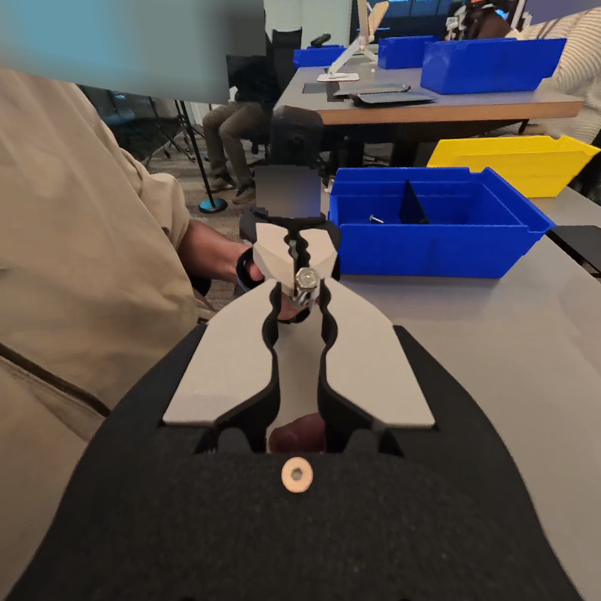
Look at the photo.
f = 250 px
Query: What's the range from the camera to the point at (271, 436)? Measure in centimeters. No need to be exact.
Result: 26 centimeters
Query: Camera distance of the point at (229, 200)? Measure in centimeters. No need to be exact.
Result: 229 centimeters
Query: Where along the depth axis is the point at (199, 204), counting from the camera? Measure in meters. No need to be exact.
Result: 2.25 meters
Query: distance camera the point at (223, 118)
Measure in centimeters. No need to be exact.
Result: 210 centimeters
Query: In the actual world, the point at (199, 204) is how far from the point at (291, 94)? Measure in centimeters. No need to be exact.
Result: 169 centimeters
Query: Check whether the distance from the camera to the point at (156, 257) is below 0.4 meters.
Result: Yes
